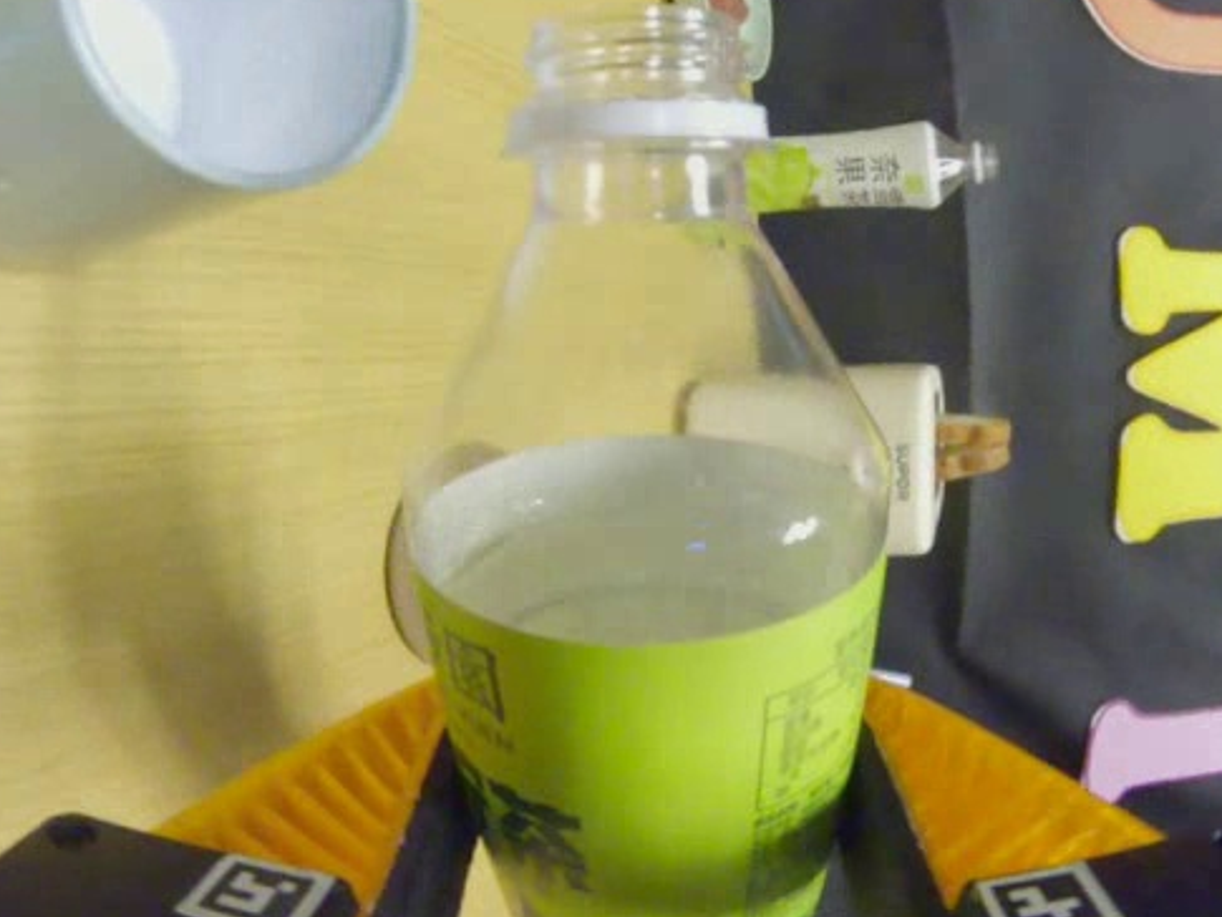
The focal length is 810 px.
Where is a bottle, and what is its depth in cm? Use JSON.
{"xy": [638, 550], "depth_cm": 9.2}
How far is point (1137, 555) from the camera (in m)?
0.701
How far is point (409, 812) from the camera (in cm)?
9.6
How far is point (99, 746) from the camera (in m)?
0.168
